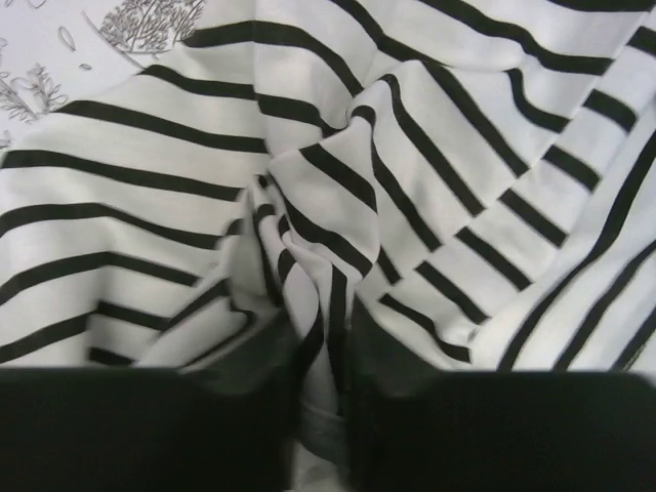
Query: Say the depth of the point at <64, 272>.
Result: 12.9 cm
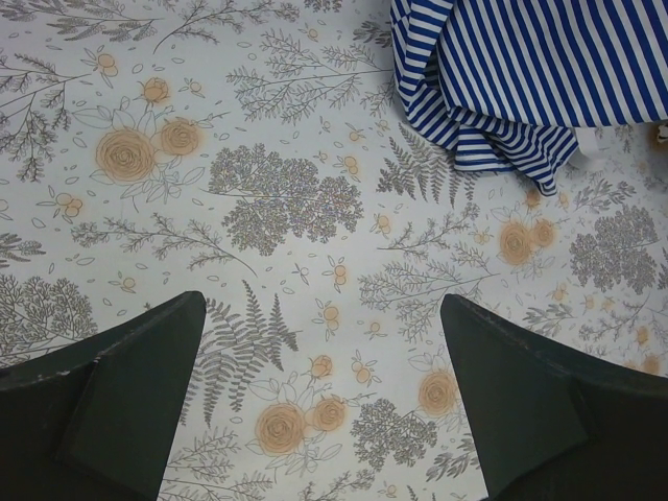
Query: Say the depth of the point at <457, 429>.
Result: 37.6 cm
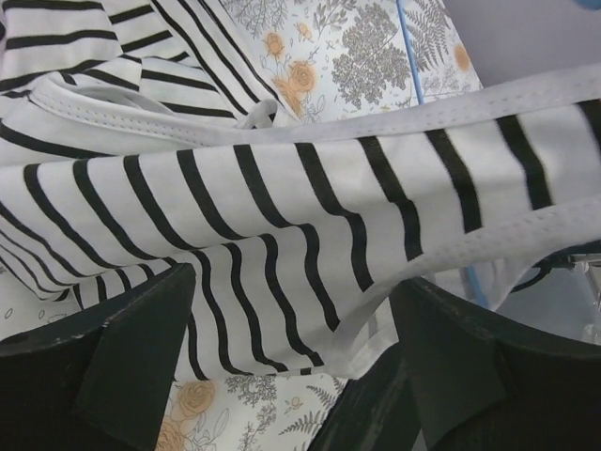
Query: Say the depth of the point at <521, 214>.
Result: 10.5 cm
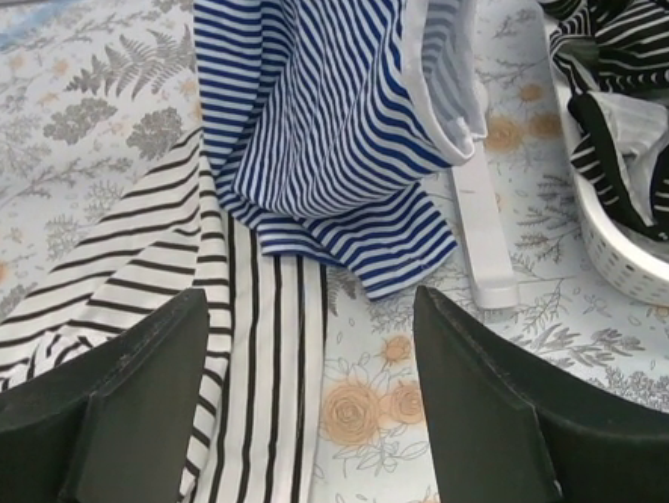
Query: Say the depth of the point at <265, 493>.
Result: 38.4 cm
